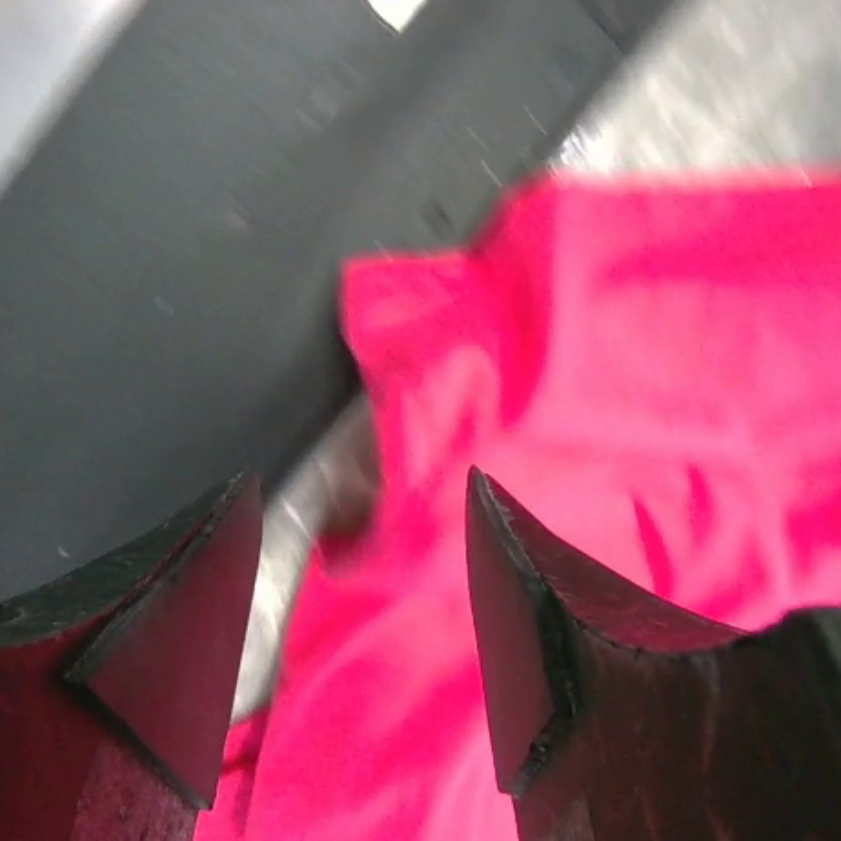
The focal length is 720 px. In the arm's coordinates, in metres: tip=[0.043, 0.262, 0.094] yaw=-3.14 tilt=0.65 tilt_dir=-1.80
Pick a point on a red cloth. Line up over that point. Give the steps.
Red cloth: pixel (705, 375)
Spot straight below the gripper: (327, 394)
Gap right in the picture ≈ 0.130 m
Gap up in the picture ≈ 0.003 m
Picture right, in the arm's axes = (cos(yaw), sin(yaw)) = (cos(-3.14), sin(-3.14)) = (-1.000, -0.002)
Picture up, in the arm's axes = (-sin(yaw), cos(yaw)) = (0.002, -1.000)
Move = gap right × picture right + gap up × picture up = 0.130 × (-1.000, -0.002) + 0.003 × (0.002, -1.000) = (-0.130, -0.003) m
Target = tip + move = (0.043, 0.262) + (-0.130, -0.003) = (-0.087, 0.259) m
Length of the move = √((-0.130)² + (-0.003)²) = 0.130 m
Already lined up (within 0.02 m)? 0.130 ≥ 0.02, so no
